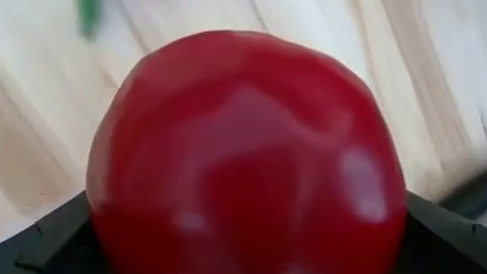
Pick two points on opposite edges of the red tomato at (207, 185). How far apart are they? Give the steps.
Physical size ≈ 6.1 cm
Endpoints: (88, 184), (404, 187)
Apparent size = √((404 - 88)² + (187 - 184)²) = 316 px
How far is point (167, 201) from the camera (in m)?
0.067
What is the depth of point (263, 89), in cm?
6.9
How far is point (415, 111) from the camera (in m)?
0.285
